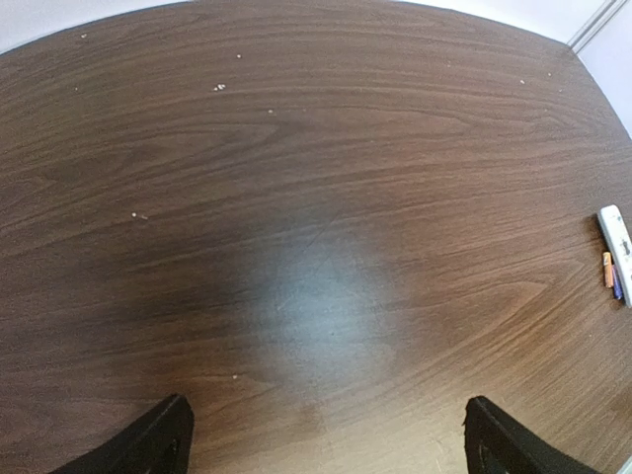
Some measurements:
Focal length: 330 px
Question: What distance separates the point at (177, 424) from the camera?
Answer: 8.4 centimetres

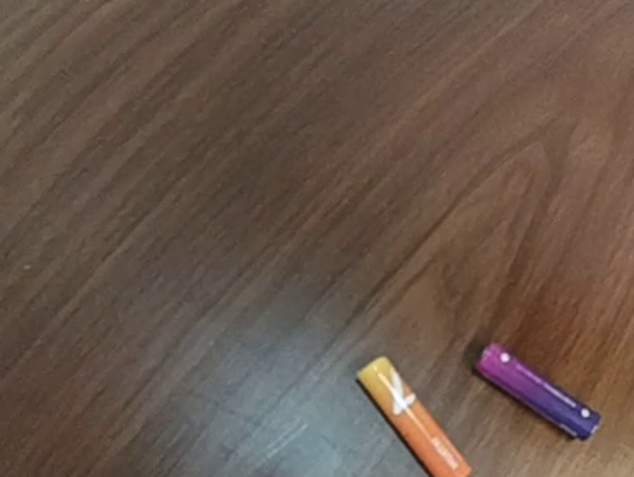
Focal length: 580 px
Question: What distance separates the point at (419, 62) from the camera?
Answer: 22.9 centimetres

